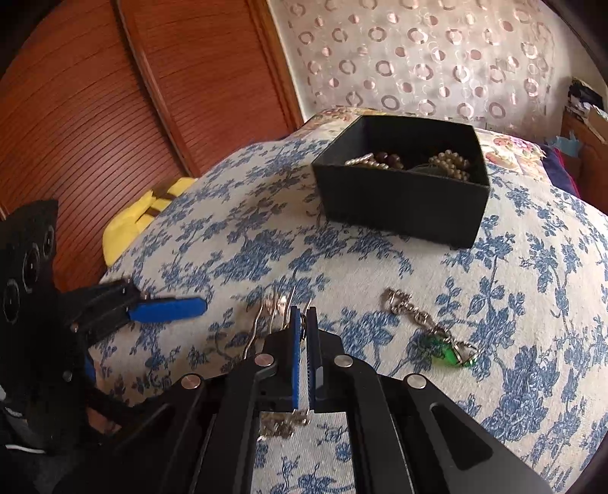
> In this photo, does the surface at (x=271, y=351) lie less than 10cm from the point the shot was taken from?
Yes
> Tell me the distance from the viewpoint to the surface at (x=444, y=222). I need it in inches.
5.5in, roughly.
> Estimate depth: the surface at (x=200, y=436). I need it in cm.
Its depth is about 5.3cm.
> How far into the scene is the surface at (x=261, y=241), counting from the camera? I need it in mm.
Somewhere near 211mm.
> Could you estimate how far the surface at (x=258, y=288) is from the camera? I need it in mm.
Around 175mm.
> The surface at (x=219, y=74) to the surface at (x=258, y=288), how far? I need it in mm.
It comes to 1067mm.
